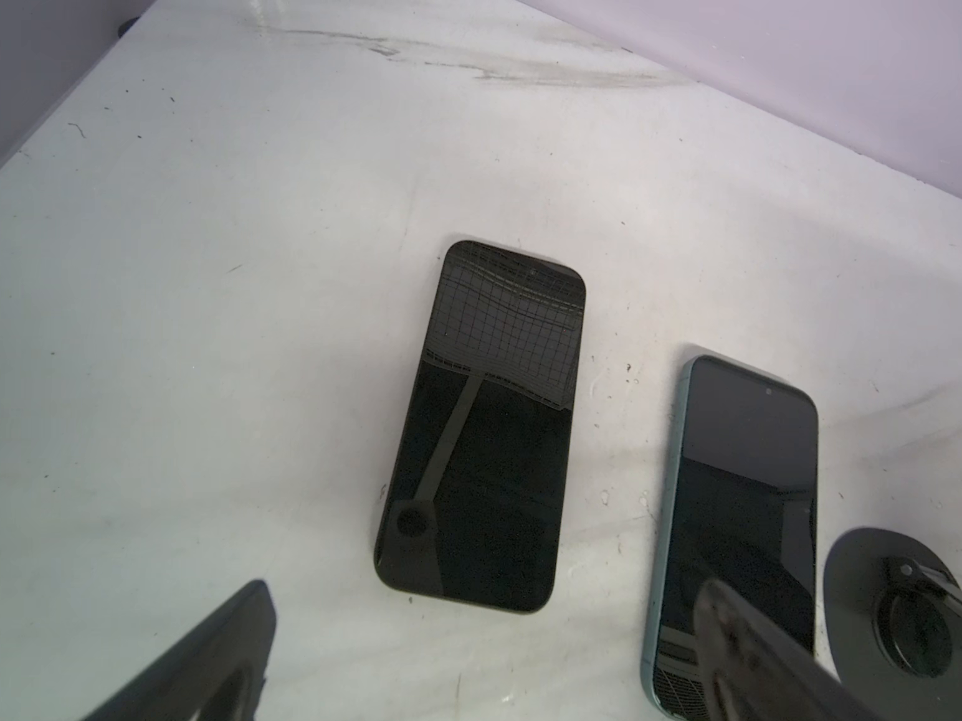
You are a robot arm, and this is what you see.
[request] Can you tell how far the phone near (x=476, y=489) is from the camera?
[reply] Its depth is about 17.6 cm.
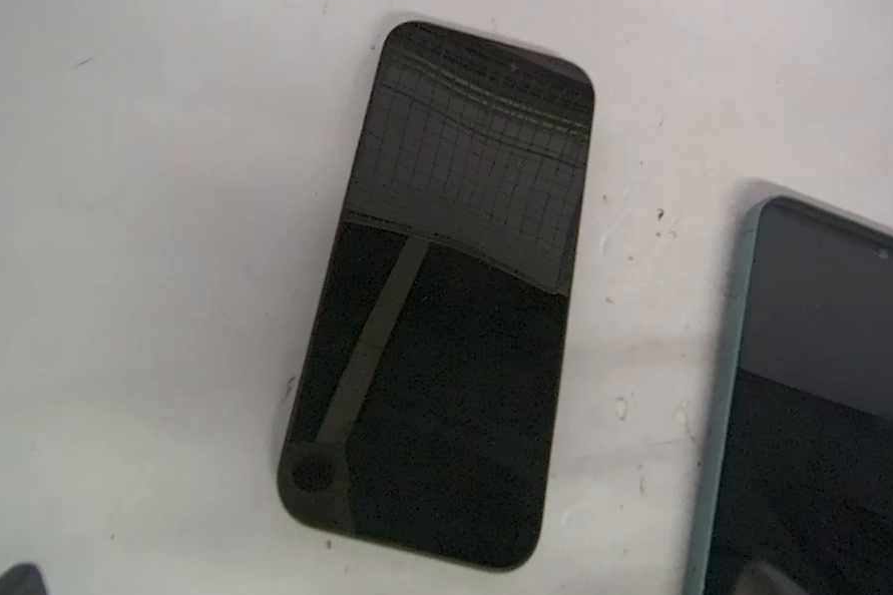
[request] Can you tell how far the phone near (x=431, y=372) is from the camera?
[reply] Its depth is about 19.3 cm.
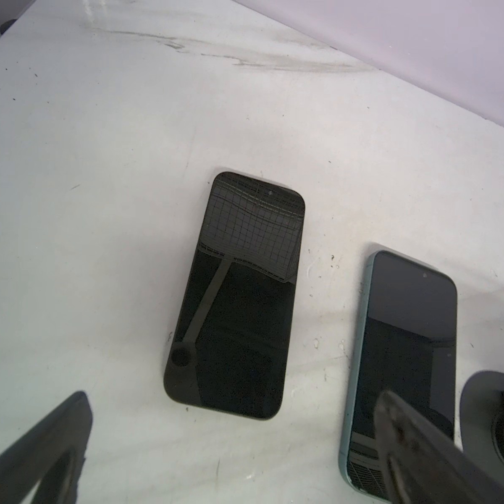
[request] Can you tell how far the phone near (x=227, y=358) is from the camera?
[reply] Its depth is about 17.5 cm.
